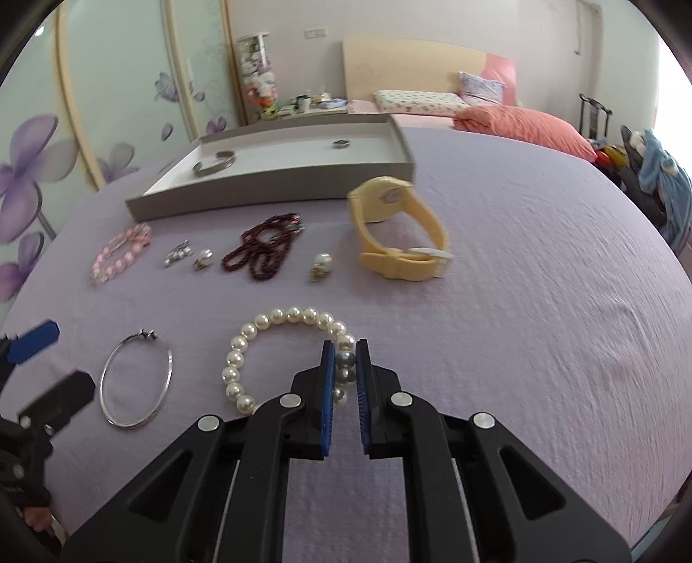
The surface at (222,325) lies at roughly 15 centimetres from the camera.
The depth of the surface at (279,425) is 6 centimetres.
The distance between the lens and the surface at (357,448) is 10 centimetres.
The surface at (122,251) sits 22 centimetres from the camera.
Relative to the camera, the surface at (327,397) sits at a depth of 8 centimetres.
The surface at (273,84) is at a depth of 161 centimetres.
